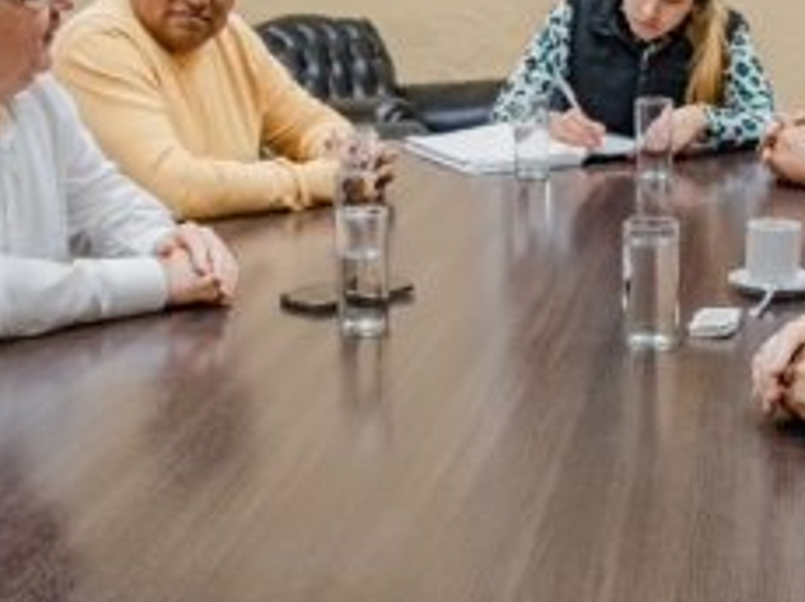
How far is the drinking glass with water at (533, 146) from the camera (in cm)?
362.3
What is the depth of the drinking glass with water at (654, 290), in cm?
222.5
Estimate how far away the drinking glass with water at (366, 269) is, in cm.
234.4
